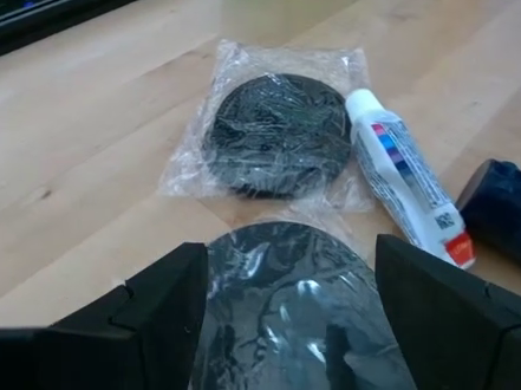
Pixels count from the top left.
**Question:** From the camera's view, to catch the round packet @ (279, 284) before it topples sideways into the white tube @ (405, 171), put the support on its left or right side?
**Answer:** right

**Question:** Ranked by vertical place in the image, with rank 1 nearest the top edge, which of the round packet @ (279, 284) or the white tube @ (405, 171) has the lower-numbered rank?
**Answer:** the white tube

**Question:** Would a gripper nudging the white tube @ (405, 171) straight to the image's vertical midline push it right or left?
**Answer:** left

